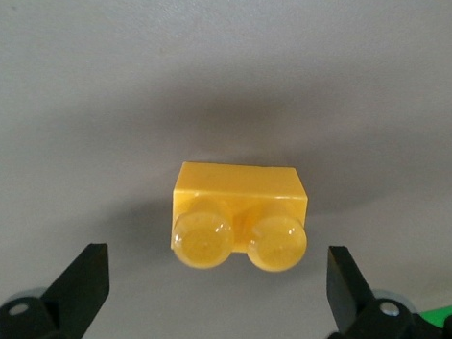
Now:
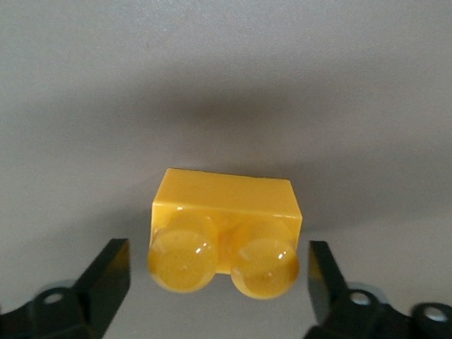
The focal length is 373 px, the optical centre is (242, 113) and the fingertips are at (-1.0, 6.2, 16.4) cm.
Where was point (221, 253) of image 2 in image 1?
[236, 233]
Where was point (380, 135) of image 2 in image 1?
[377, 123]
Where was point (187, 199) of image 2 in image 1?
[204, 186]
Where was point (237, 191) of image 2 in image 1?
[248, 179]
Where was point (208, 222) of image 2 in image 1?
[224, 205]
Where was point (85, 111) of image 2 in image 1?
[106, 114]
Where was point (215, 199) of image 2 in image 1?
[228, 186]
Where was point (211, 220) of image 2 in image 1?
[226, 203]
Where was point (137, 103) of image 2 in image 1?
[153, 103]
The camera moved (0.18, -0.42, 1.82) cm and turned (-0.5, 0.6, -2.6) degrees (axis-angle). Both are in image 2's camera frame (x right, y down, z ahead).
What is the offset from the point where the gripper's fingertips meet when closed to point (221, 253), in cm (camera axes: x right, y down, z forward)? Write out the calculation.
Same point in image 1: (236, 233)
Lens distortion: small
With the camera's turn undone = (236, 233) rotated by (0.5, -0.6, 2.6) degrees = (227, 229)
Shift in y = 229 - 253 = -24 px
Pixels from centre = 229 - 113 = 116 px
Depth = (focal length · move down - pixels from centre · move ahead) / shift = (373 · (-0.42) - 116 · 1.82) / (-24) = (-156.66 - 211.12) / (-24) = -367.78 / (-24) = 15.3 cm
Right of the camera = (x - centre x) · depth / focal length = (221 - 242) · 15.3 / 373 = -0.9 cm
Down from the camera = (y - centre y) · depth / focal length = (253 - 113) · 15.3 / 373 = 5.7 cm
Offset = (right, down, depth) - fingertips = (-0.9, 5.7, 15.3) - (-1.0, 6.2, 16.4) = (0.1, -0.5, -1.1) cm
Would closing now pinch that exact spot? yes
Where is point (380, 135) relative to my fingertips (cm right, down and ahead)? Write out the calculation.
Same point in image 1: (377, 123)
Lens distortion: small
With the camera's turn undone = (377, 123) rotated by (0.5, -0.6, 2.6) degrees = (372, 126)
Shift in y = 126 - 135 = -9 px, too small to triangulate
Depth ≈ 18.4 cm
Right of the camera = (x - centre x) · depth / focal length = (380 - 242) · 18.4 / 373 = 6.8 cm
Down from the camera = (y - centre y) · depth / focal length = (135 - 113) · 18.4 / 373 = 1.1 cm
Offset = (right, down, depth) - fingertips = (6.8, 1.1, 18.4) - (-1.0, 6.2, 16.4) = (7.8, -5.1, 2.0) cm
Would closing now pinch that exact spot? no
